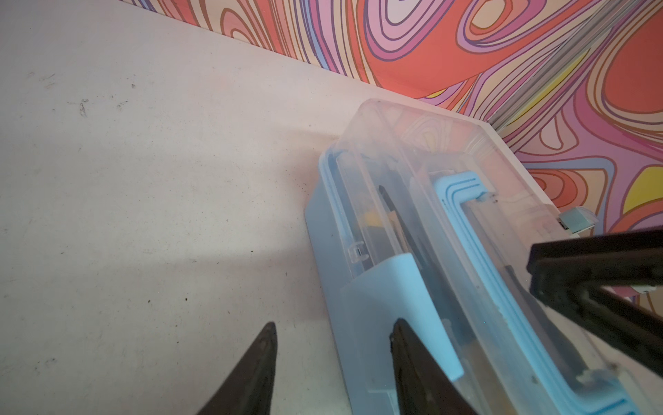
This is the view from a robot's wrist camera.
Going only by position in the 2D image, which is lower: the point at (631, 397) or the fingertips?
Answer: the point at (631, 397)
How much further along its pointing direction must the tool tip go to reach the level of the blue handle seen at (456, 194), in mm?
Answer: approximately 62 mm
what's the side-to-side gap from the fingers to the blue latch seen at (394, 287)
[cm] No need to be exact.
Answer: right by 3 cm
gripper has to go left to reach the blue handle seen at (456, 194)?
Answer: no
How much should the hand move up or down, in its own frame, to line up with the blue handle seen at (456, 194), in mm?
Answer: up by 31 mm
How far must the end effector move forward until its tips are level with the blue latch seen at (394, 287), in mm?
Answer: approximately 17 mm
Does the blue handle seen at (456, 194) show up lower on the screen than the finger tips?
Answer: no
